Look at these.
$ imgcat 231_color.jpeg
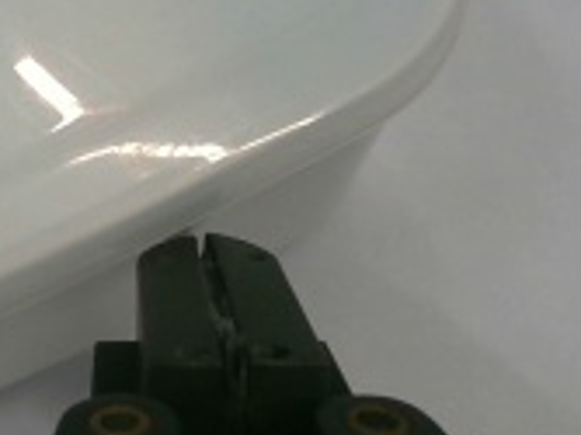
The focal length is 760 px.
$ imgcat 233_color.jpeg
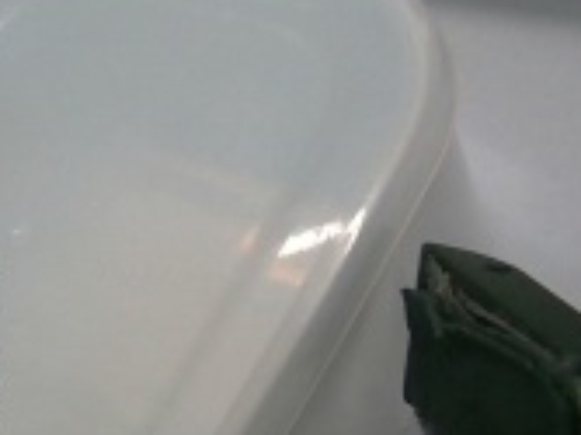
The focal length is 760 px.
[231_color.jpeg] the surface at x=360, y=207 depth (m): 0.162
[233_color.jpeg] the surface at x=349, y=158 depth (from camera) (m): 0.105
